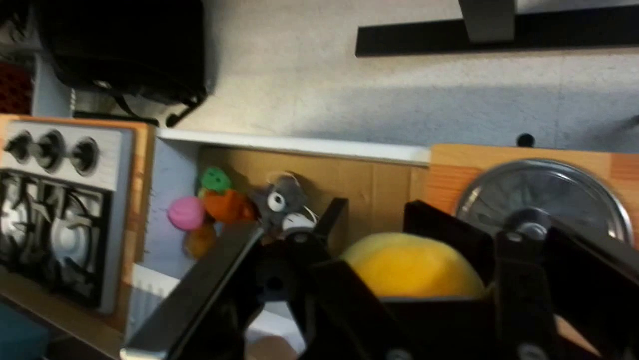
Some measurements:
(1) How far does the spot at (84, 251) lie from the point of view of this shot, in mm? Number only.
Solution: 454
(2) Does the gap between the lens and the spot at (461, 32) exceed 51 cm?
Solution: Yes.
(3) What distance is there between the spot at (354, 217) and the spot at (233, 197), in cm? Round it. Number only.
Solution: 15
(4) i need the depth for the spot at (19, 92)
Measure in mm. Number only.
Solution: 1328
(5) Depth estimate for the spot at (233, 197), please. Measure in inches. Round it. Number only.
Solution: 17
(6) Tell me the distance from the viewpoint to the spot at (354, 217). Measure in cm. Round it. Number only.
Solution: 42
